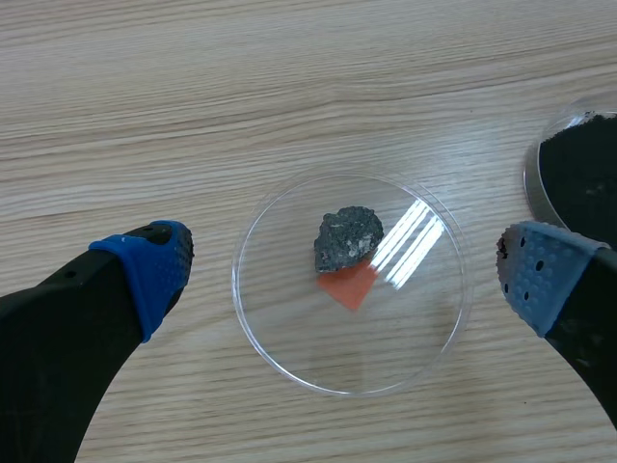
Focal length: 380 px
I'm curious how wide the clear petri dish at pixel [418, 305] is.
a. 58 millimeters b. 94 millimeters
b
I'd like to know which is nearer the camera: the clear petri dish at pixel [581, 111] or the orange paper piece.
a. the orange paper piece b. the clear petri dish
a
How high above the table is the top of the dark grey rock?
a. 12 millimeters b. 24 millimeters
b
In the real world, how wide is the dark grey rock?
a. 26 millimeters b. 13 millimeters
a
